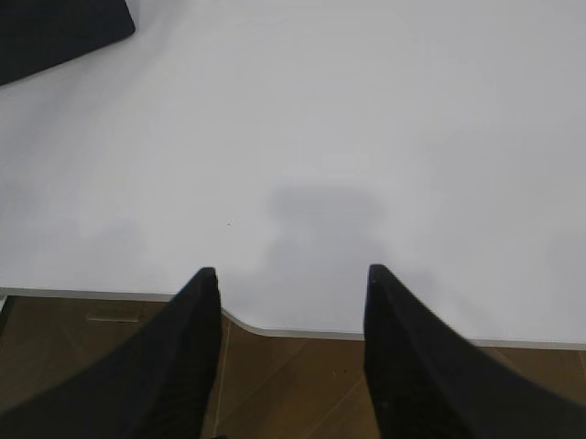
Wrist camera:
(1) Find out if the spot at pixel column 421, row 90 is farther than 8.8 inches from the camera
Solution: yes
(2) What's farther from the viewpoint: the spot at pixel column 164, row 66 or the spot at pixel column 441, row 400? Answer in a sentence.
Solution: That would be the spot at pixel column 164, row 66.
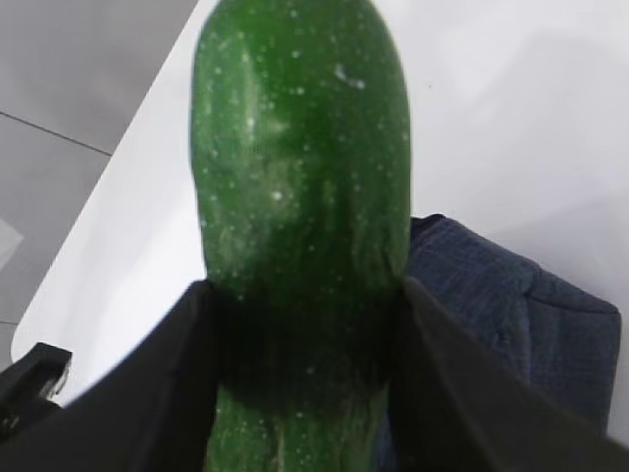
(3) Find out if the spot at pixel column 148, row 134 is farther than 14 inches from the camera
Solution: yes
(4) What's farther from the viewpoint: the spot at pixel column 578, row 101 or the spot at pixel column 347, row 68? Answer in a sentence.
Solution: That would be the spot at pixel column 578, row 101.
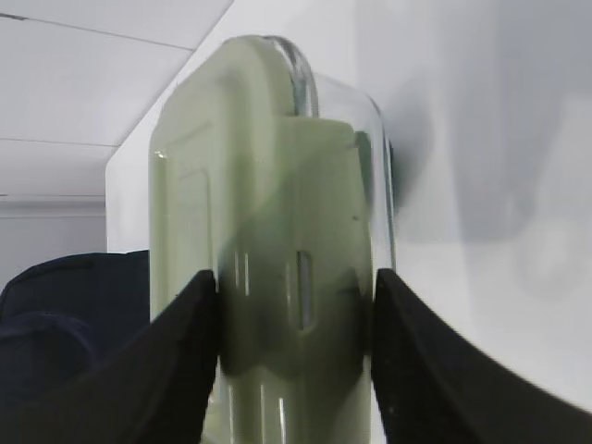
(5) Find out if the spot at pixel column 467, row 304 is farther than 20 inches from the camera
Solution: no
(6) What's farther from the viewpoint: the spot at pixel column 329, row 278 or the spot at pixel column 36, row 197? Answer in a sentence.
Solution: That would be the spot at pixel column 36, row 197.
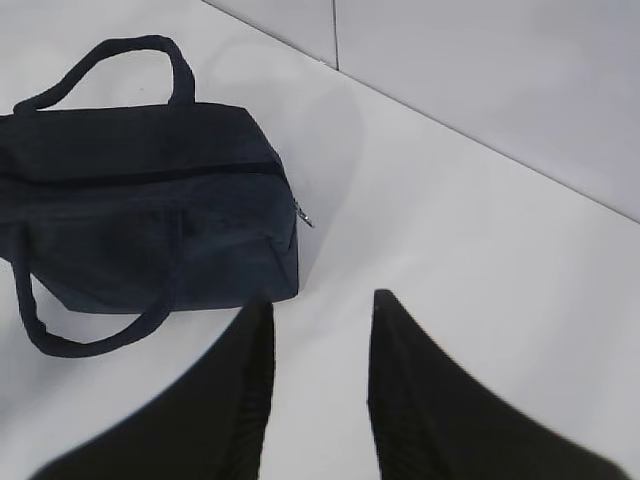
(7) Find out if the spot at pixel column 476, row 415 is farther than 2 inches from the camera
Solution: yes
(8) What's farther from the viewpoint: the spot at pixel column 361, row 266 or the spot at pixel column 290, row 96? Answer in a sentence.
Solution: That would be the spot at pixel column 290, row 96.
